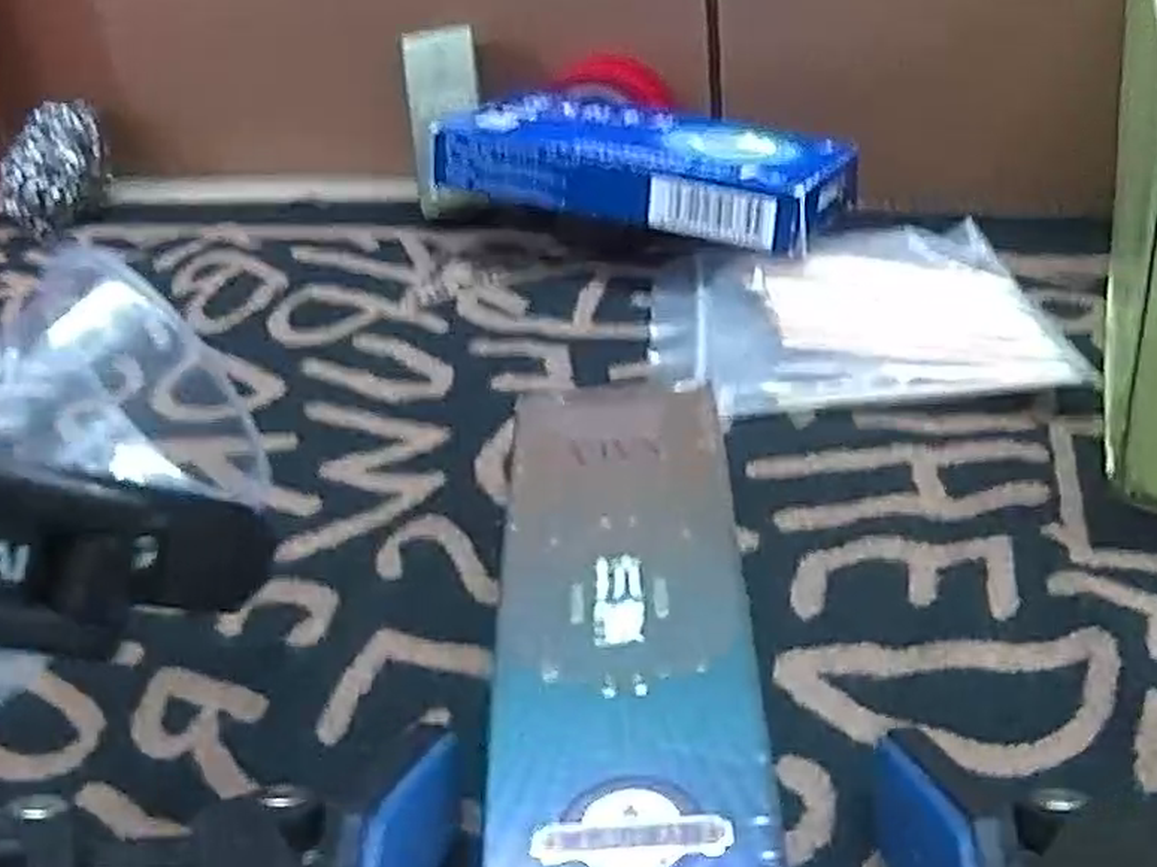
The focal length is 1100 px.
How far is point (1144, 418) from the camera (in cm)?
20.7
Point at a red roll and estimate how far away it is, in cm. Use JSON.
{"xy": [615, 79], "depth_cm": 34.1}
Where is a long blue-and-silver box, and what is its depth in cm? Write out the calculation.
Pixel: (638, 706)
Endpoints: (490, 720), (765, 720)
Size in pixels = 765 - 490 = 275 px
Physical size ≈ 3.2 cm
Depth = focal length * physical size / size in pixels = 1100 * 3.2 / 275 = 12.8 cm
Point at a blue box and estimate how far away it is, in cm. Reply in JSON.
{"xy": [645, 176], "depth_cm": 28.4}
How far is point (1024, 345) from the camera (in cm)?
25.7
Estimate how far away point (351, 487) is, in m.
0.229
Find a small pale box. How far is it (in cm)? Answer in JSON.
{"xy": [439, 87], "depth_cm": 33.1}
